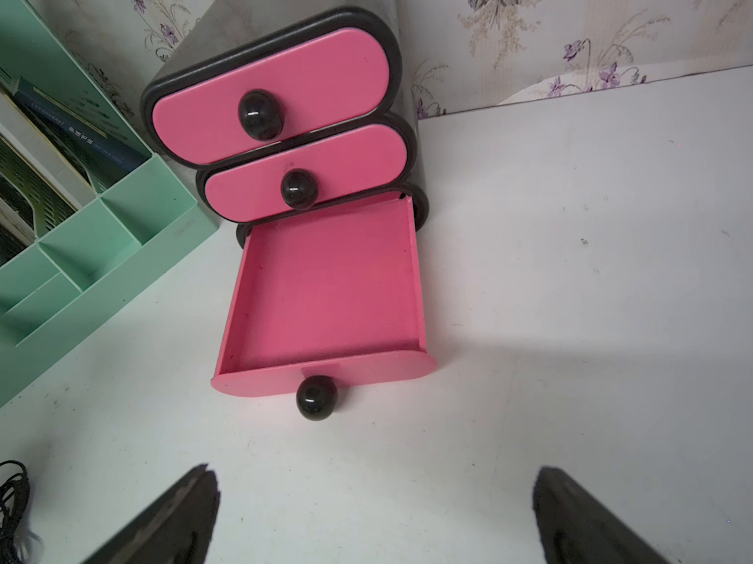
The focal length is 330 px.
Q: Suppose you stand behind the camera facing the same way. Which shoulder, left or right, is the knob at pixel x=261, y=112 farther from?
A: right
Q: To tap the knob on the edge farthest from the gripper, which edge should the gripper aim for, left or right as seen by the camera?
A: left
